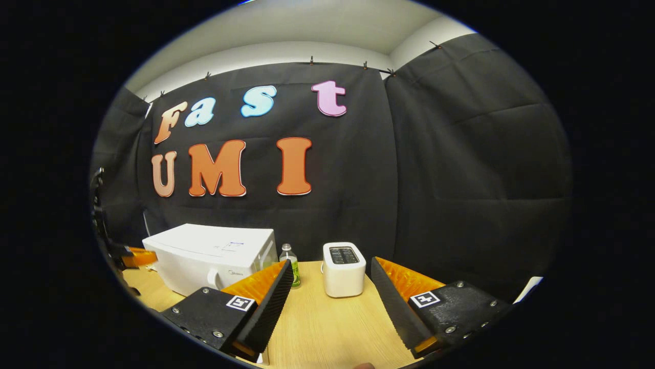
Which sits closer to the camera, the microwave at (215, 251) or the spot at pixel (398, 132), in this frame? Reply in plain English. The microwave at (215, 251) sits closer.
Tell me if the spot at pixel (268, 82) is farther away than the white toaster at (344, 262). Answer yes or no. yes
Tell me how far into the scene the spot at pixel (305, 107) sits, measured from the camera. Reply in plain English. Approximately 741 mm.
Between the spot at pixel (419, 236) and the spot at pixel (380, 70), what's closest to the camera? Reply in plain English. Pretty sure it's the spot at pixel (419, 236).
